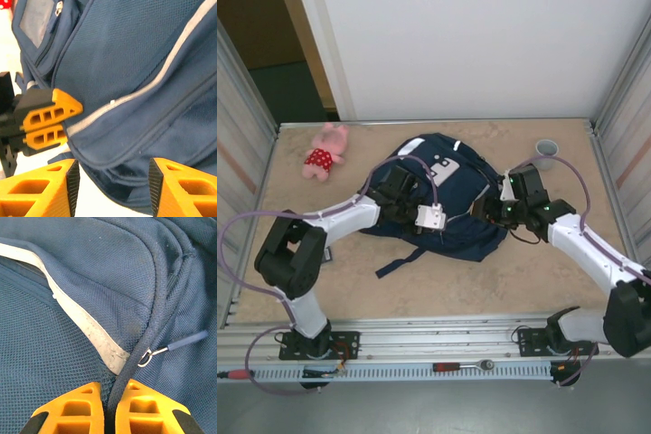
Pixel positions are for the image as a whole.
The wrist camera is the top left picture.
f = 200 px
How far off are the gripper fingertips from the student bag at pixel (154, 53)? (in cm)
around 10.0 centimeters
